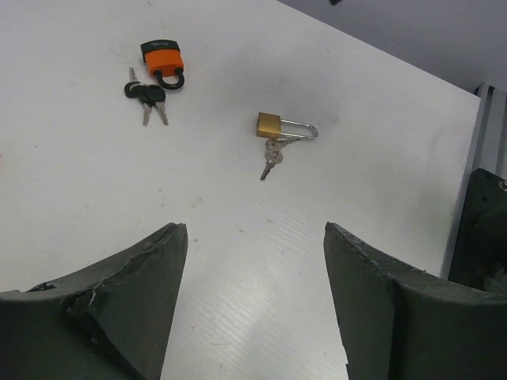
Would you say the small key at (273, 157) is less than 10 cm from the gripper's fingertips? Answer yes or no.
no

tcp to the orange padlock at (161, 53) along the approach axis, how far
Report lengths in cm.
28.6 cm

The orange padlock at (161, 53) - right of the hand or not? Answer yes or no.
no

